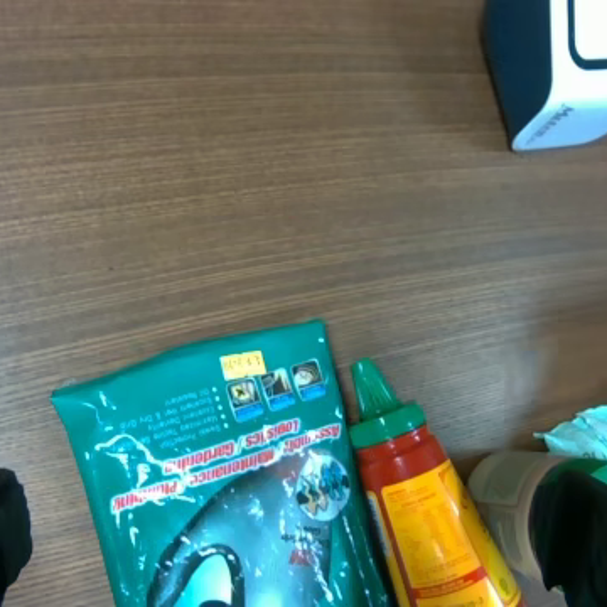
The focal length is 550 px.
To touch the bottle at (444, 557), the robot must shift its gripper 73 millimetres right, 146 millimetres down and 106 millimetres forward.
